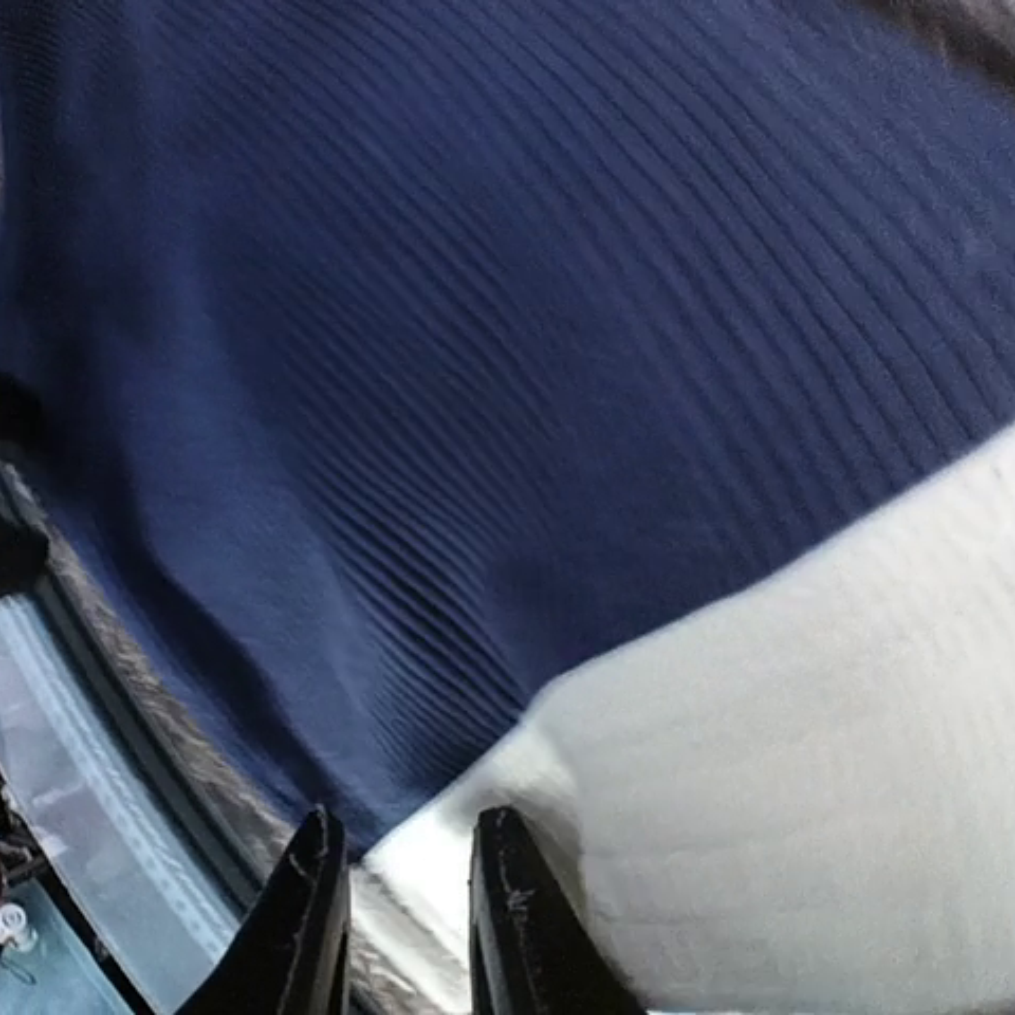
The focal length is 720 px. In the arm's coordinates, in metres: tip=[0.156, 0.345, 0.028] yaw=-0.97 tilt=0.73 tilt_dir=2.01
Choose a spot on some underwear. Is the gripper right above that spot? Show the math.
Underwear: at (447, 360)
Going straight down, the gripper lands at: (463, 827)
Error right in the image ≈ 0.000 m
Error up in the image ≈ 0.069 m
Image right, in the arm's axes = (cos(yaw), sin(yaw)) = (cos(-0.97), sin(-0.97)) = (0.565, -0.825)
Image up, in the arm's axes = (-sin(yaw), cos(yaw)) = (0.825, 0.565)
Move = error right · image right + error up · image up = 0.000 · (0.565, -0.825) + 0.069 · (0.825, 0.565) = (0.057, 0.039) m
Goal = tip + move = (0.156, 0.345) + (0.057, 0.039) = (0.213, 0.384) m
Length of the move = √(0.057² + 0.039²) = 0.069 m
Lined up (within 0.02 m)? 0.069 ≥ 0.02, so no
